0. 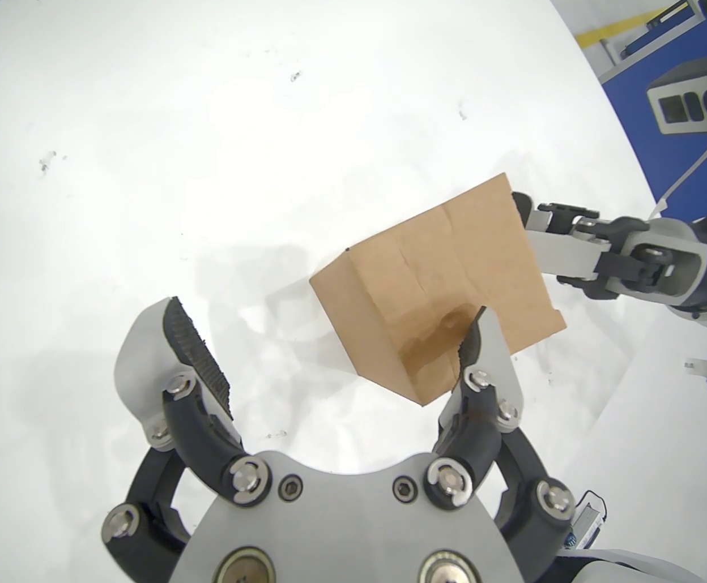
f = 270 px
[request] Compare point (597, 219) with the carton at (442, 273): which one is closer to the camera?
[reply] The carton at (442, 273).
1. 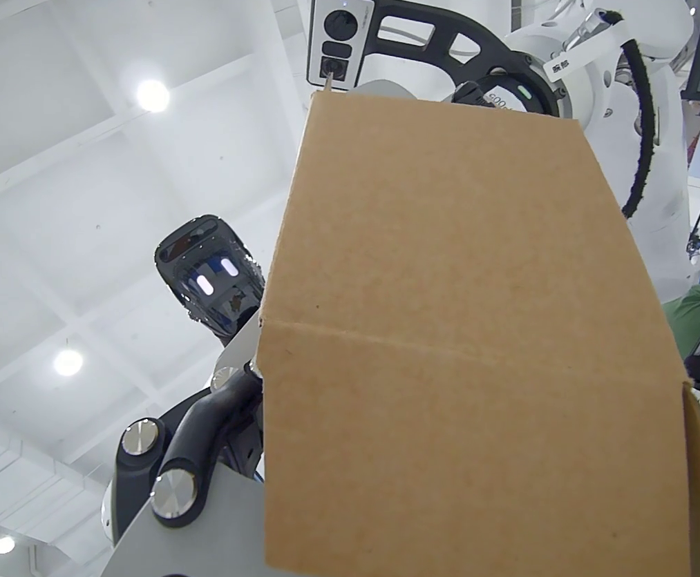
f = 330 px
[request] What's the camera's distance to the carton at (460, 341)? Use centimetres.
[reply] Around 5.5 cm.
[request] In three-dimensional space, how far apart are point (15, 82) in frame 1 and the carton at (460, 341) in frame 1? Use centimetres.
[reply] My estimate is 429.4 cm.
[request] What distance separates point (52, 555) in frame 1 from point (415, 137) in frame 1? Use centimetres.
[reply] ~811.9 cm
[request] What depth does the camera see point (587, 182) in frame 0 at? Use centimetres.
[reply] Roughly 32.9 cm from the viewpoint.
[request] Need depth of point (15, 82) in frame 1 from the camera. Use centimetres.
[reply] Close to 239.6 cm.
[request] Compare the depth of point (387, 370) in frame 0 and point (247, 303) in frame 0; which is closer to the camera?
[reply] Point (387, 370) in frame 0, it seems.
